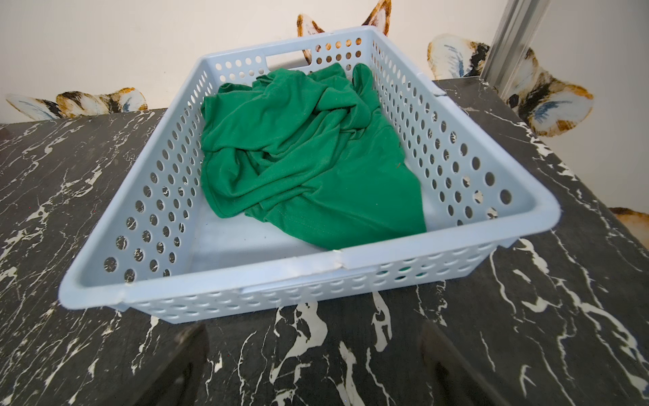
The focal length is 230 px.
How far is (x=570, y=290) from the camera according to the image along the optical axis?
0.162 meters

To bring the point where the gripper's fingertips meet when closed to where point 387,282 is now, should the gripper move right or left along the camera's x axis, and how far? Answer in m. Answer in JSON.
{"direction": "right", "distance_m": 0.050}

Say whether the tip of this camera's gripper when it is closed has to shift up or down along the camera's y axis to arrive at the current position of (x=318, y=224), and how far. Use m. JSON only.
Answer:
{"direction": "up", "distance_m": 0.034}

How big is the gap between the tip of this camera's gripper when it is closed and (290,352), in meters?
0.079

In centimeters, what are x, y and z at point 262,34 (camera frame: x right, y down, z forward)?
(-8.8, -26.7, 38.0)

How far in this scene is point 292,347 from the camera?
0.160 meters

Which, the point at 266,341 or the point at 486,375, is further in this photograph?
the point at 266,341

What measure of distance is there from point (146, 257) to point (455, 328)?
0.735 ft

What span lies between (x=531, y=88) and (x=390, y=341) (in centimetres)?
40.0

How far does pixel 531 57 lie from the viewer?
1.072ft

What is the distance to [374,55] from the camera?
0.323 meters

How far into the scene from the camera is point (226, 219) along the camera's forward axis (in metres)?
0.244

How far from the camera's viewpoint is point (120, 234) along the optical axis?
5.82 inches

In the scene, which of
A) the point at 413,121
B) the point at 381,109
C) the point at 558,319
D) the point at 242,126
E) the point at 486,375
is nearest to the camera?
the point at 486,375

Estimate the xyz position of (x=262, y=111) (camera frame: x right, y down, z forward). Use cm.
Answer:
(-6.1, -10.3, 26.5)

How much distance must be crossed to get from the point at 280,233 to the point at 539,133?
38.4 cm

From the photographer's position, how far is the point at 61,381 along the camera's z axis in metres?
0.164

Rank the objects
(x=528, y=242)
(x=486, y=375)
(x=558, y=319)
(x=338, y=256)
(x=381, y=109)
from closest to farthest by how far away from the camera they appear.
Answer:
(x=486, y=375) < (x=338, y=256) < (x=558, y=319) < (x=528, y=242) < (x=381, y=109)

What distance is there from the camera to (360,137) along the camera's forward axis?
281mm

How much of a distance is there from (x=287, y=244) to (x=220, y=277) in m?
0.104

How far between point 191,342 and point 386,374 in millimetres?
122

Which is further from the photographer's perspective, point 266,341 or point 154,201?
point 154,201

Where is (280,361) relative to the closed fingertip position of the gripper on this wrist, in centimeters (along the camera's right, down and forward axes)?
(-2.4, 4.9, 6.0)

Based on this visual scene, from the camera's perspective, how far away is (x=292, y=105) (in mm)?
281

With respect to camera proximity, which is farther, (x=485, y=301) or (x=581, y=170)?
(x=581, y=170)

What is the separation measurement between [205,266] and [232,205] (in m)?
0.063

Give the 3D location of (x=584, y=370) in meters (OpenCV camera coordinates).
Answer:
(0.161, 0.091, 0.135)
